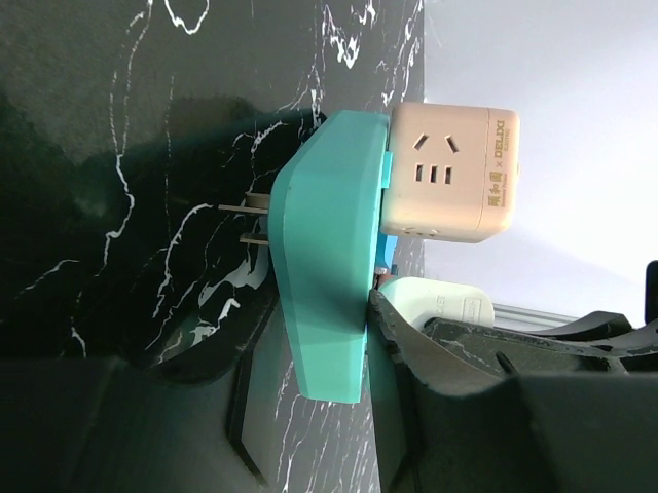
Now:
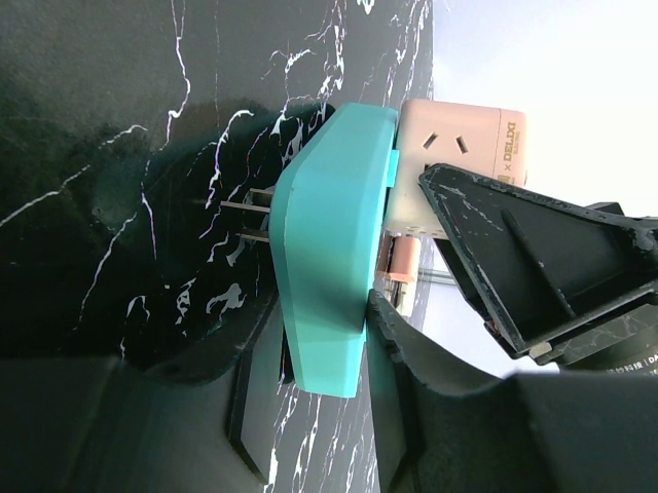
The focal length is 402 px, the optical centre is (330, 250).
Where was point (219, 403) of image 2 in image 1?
on the gripper
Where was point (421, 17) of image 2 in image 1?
[411, 54]
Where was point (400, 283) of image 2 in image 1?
hidden
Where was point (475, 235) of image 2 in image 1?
moved
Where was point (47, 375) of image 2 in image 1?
on the gripper
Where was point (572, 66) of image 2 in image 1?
[561, 104]
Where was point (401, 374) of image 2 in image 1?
on the gripper
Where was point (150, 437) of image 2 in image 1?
on the gripper
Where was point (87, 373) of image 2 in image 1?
on the gripper
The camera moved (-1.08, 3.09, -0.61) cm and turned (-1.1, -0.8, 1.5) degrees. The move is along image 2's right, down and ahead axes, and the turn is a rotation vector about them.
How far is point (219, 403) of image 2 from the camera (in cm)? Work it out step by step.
Same point in image 1: it moves with the camera, so can't triangulate
Depth ≈ 6.0 cm
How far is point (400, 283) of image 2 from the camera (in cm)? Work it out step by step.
Same point in image 1: hidden, so can't triangulate
Depth ≈ 50.3 cm
